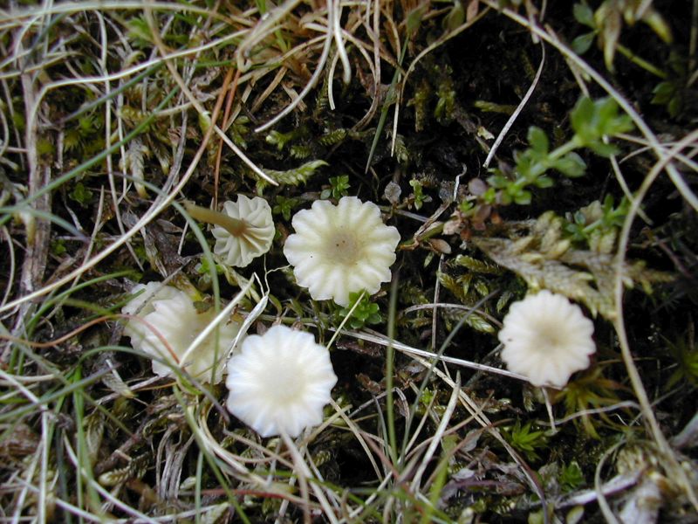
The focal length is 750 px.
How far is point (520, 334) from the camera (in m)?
0.091
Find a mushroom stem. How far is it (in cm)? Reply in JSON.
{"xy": [216, 218], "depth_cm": 9.8}
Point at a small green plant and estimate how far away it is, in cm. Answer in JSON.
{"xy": [559, 158], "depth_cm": 9.2}
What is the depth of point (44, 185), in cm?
10.3
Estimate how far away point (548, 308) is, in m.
0.091
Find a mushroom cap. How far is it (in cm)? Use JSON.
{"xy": [341, 249], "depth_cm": 10.7}
